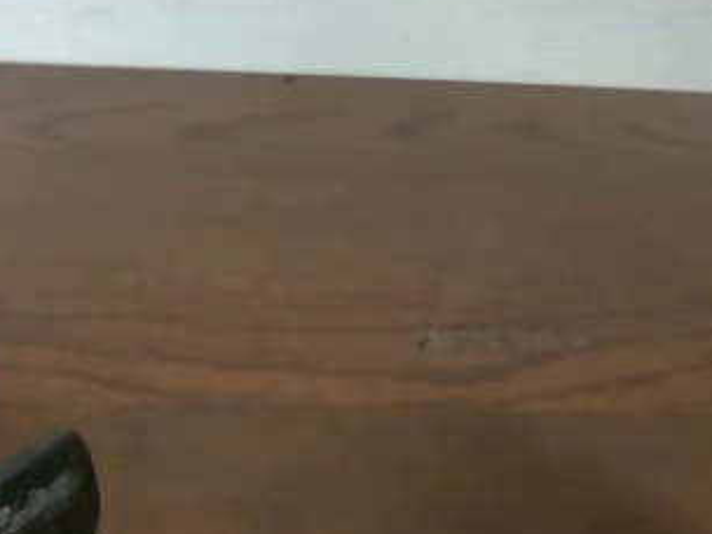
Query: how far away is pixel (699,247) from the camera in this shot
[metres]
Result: 0.400
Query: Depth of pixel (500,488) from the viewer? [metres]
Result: 0.282
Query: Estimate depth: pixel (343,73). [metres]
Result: 0.595
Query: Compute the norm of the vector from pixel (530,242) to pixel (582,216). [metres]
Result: 0.043
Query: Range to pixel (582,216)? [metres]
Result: 0.427
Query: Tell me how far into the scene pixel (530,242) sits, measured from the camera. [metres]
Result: 0.408
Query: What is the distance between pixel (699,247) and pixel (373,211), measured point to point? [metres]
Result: 0.183
